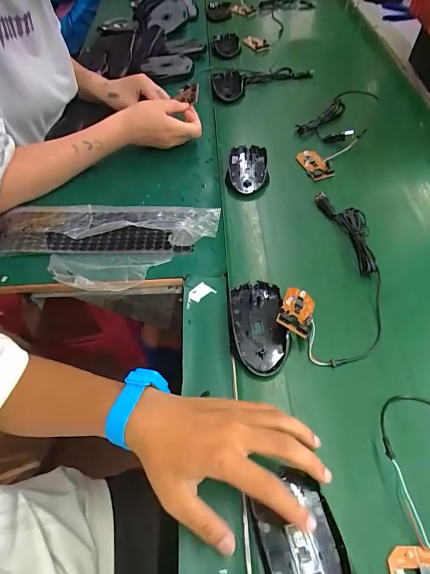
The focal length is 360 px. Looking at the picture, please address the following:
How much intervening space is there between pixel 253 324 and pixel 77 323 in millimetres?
784

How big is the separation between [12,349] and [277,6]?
1.147m

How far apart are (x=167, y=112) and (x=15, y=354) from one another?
0.418 m

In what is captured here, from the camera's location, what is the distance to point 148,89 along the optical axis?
62.5cm

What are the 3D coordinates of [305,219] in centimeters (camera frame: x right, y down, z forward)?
(15.5, -11.6, 62.2)

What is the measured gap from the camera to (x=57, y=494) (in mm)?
442

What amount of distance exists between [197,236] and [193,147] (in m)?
0.210

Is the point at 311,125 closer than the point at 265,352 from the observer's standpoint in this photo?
No

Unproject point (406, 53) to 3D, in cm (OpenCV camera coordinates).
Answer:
(42.0, -51.1, 79.5)

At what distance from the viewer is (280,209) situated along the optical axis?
664 mm

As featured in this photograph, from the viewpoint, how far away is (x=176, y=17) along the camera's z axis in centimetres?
86.0

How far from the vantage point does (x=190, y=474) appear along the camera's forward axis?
0.893ft

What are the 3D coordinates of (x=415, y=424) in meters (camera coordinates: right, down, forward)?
(0.192, 0.132, 0.347)

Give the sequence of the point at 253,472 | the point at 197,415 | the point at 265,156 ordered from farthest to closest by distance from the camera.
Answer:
the point at 265,156 > the point at 197,415 > the point at 253,472

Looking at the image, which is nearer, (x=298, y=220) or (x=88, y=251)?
(x=88, y=251)

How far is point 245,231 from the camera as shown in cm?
49.3

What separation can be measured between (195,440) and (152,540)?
18.7 centimetres

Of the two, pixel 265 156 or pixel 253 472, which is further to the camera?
pixel 265 156

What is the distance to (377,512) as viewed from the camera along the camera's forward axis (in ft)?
1.018

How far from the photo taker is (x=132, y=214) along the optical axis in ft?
1.643

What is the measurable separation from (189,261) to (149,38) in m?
0.599

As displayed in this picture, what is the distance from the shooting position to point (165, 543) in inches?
14.96

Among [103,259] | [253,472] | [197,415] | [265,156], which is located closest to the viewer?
[253,472]
